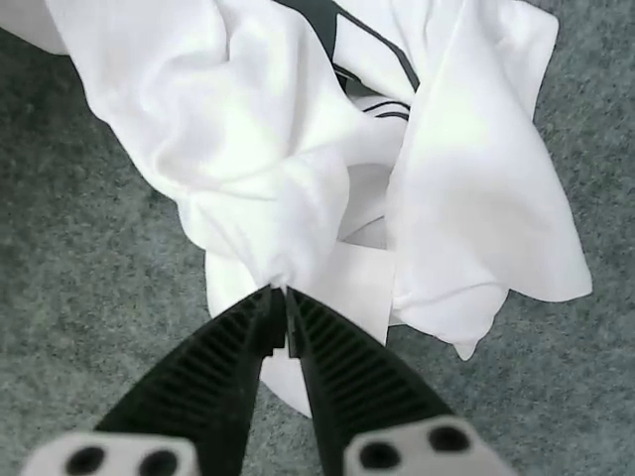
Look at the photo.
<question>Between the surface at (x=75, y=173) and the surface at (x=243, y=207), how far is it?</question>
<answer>8.4cm.</answer>
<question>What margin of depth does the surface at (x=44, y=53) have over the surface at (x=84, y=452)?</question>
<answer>9.8cm.</answer>
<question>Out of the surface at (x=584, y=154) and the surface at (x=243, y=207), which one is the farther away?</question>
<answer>The surface at (x=584, y=154).</answer>
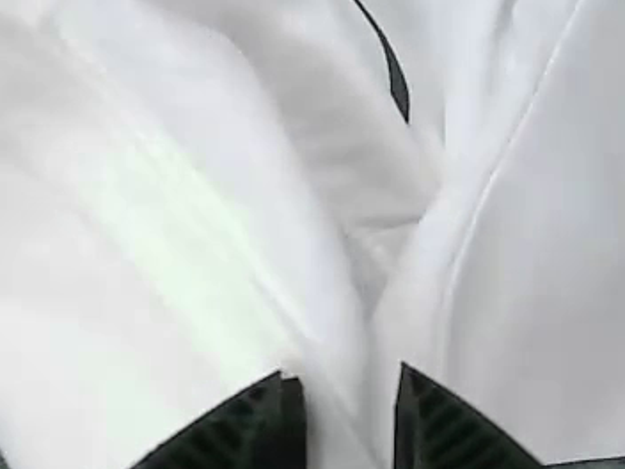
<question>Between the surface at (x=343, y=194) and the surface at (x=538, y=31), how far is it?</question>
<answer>5.2cm.</answer>
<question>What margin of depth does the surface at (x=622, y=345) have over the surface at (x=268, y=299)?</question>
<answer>3.4cm.</answer>
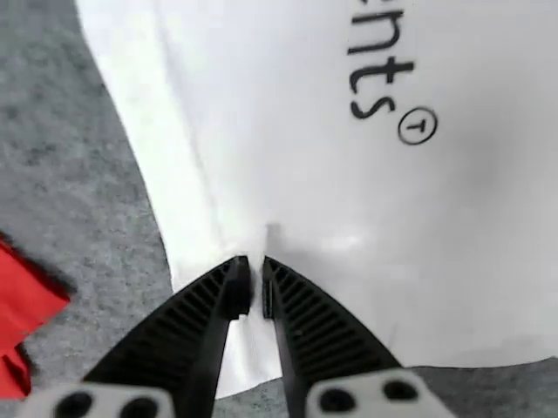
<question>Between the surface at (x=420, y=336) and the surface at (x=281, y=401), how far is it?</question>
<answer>7.3cm.</answer>
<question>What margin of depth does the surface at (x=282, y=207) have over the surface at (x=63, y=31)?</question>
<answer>2.7cm.</answer>
